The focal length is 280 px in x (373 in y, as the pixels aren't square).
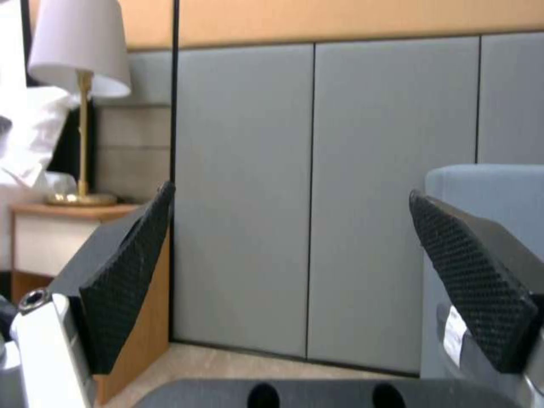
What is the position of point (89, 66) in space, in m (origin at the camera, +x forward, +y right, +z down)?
(0.905, -0.613, -0.347)

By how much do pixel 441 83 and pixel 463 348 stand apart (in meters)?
0.687

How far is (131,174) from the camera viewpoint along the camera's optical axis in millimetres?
1147

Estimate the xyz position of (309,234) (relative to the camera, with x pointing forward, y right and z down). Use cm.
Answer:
(104.1, 13.4, 8.3)

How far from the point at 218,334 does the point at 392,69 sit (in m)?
1.006

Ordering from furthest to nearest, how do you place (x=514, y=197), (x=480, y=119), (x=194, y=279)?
(x=194, y=279)
(x=480, y=119)
(x=514, y=197)

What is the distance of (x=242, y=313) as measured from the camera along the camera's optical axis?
3.608 ft

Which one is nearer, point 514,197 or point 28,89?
point 514,197

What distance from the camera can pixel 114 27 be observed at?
984 mm

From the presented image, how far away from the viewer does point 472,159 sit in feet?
3.070

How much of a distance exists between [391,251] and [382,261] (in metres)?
0.041

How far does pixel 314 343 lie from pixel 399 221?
0.466 m

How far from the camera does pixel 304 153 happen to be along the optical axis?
1031 mm

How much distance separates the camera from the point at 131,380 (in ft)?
2.981

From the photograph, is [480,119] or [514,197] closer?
[514,197]

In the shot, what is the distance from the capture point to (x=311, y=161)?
3.378 ft

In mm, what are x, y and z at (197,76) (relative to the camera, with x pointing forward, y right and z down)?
(1097, -303, -384)

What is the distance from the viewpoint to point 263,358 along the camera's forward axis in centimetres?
108.0

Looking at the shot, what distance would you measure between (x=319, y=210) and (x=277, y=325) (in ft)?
1.232

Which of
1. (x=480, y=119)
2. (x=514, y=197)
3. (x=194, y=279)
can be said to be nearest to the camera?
(x=514, y=197)

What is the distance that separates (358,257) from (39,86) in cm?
140.4

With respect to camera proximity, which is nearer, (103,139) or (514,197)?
(514,197)

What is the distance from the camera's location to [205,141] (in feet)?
3.597
